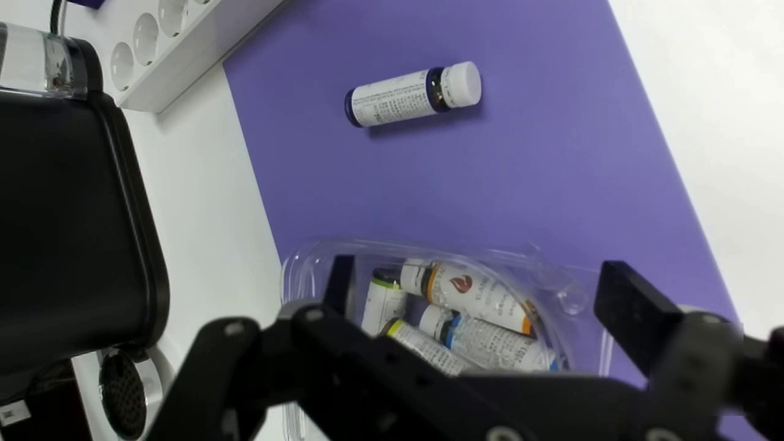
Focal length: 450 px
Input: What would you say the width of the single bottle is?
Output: 2.4 cm
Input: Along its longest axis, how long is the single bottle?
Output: 8.1 cm
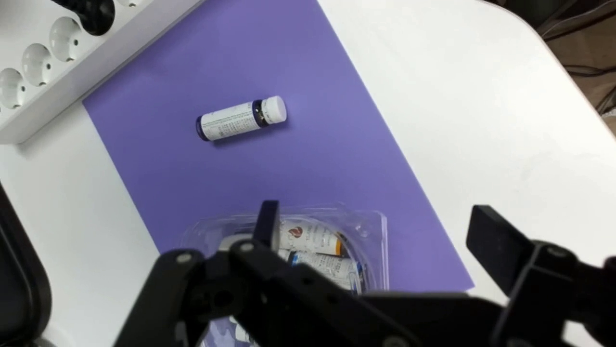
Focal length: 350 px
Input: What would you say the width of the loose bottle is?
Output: 2.4 cm
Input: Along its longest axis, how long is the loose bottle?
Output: 8.1 cm
